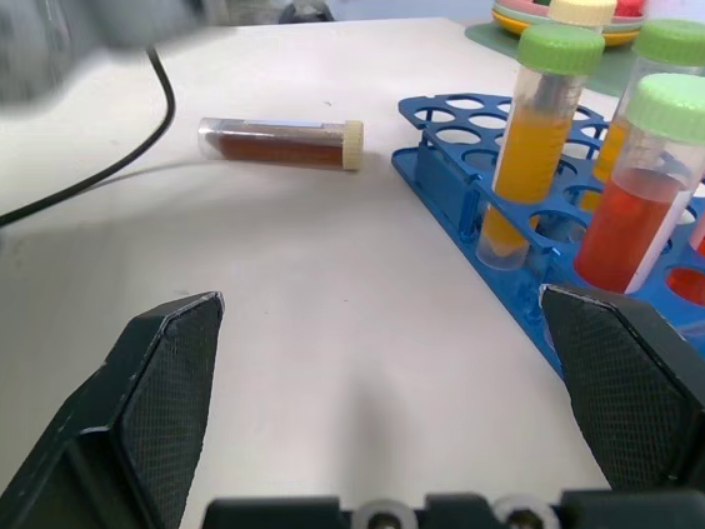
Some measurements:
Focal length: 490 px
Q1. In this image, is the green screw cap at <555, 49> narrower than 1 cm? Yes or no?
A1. No

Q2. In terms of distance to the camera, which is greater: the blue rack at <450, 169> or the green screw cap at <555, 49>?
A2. blue rack

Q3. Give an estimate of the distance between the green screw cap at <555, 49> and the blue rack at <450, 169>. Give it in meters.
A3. 0.09

